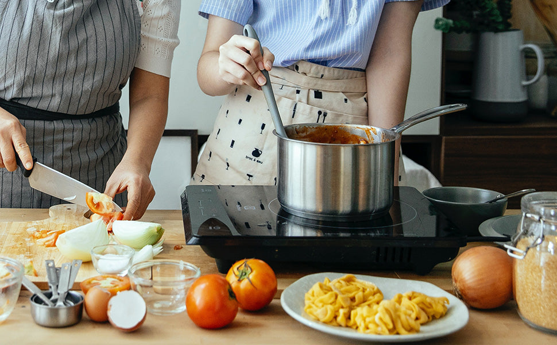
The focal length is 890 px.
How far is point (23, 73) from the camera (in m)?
1.421
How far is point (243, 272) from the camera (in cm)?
105.6
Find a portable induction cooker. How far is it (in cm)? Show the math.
Position in the image: (317, 240)
Edge pixels: (184, 222), (464, 242)
Span in the image = √((464 - 184)² + (242 - 222)²) = 281 px
Physical span ≈ 35.8 cm
Distance from the camera = focal length × physical span / span in the image = 890 × 35.8 / 281 = 113.4 cm
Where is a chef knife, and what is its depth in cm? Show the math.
Position in the image: (57, 183)
Edge pixels: (17, 164), (120, 211)
Span in the image = √((120 - 17)² + (211 - 164)²) = 113 px
Physical span ≈ 17.2 cm
Distance from the camera = focal length × physical span / span in the image = 890 × 17.2 / 113 = 135.5 cm
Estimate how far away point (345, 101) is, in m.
1.568
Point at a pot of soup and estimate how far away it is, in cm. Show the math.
Position in the image: (342, 168)
Edge pixels: (278, 192), (464, 107)
Span in the image = √((464 - 278)² + (192 - 107)²) = 205 px
Physical span ≈ 26.3 cm
Distance from the camera = focal length × physical span / span in the image = 890 × 26.3 / 205 = 114.2 cm
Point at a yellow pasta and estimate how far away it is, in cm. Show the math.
Position in the image: (370, 306)
Edge pixels: (305, 299), (444, 314)
Span in the image = √((444 - 305)² + (314 - 299)²) = 140 px
Physical span ≈ 15.8 cm
Distance from the camera = focal length × physical span / span in the image = 890 × 15.8 / 140 = 100.4 cm
